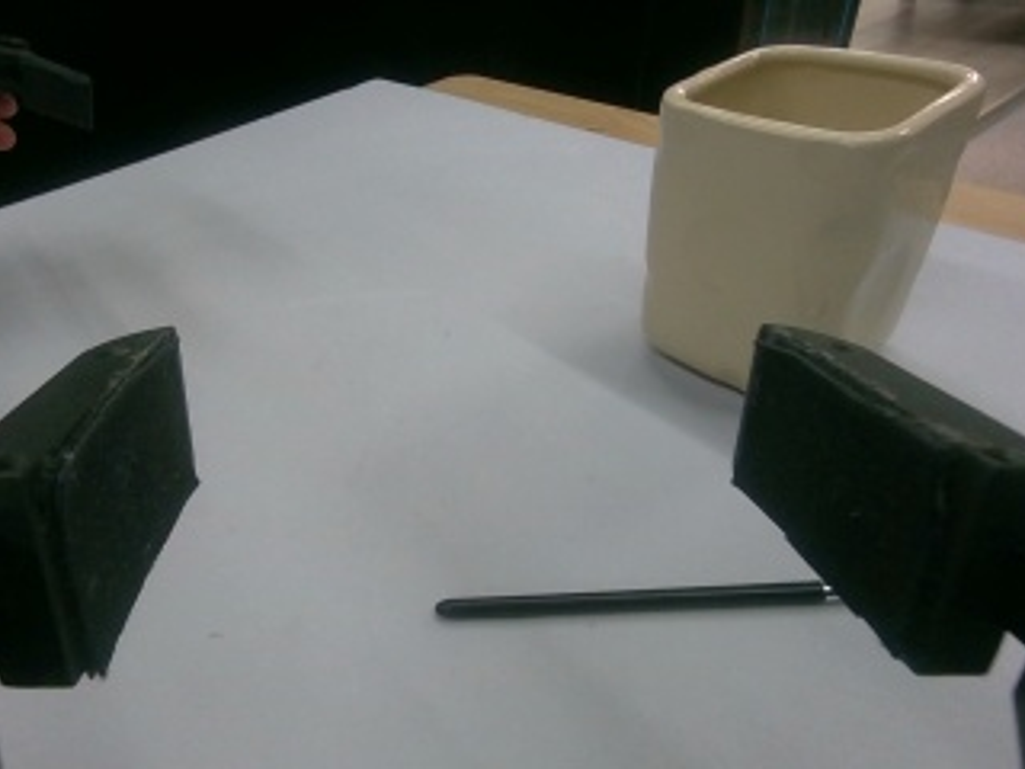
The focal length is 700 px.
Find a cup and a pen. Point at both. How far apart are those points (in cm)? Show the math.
Cup: at (805, 209), depth ≈ 21.4 cm
Pen: at (635, 607), depth ≈ 20.8 cm
Offset across the image ≈ 13.3 cm
Depth offset = 21.4 − 20.8 = 0.6 cm
Total distance = √(offset across the image² + depth offset²) = √(13.3² + 0.6²) = 13.3 cm
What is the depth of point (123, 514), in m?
0.080
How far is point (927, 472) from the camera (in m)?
0.070
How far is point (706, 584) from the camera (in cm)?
21.2
